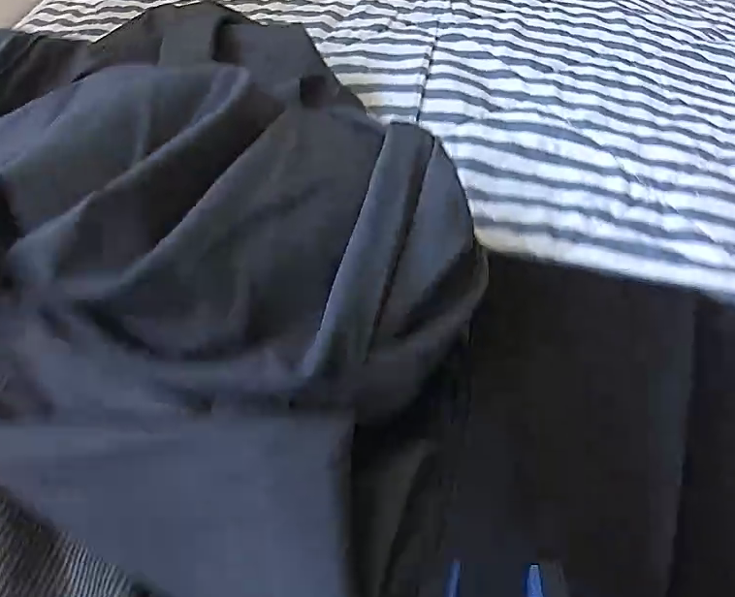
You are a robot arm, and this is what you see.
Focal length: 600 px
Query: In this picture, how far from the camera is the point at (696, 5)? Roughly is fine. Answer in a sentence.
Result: Seen from the camera, the point at (696, 5) lies at a depth of 61 centimeters.
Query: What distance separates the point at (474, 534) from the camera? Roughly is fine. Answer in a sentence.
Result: The point at (474, 534) sits 22 centimeters from the camera.
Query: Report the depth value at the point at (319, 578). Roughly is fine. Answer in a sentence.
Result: The image puts the point at (319, 578) at a depth of 17 centimeters.
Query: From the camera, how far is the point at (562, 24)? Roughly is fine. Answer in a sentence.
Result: The estimated depth of the point at (562, 24) from the camera is 51 centimeters.
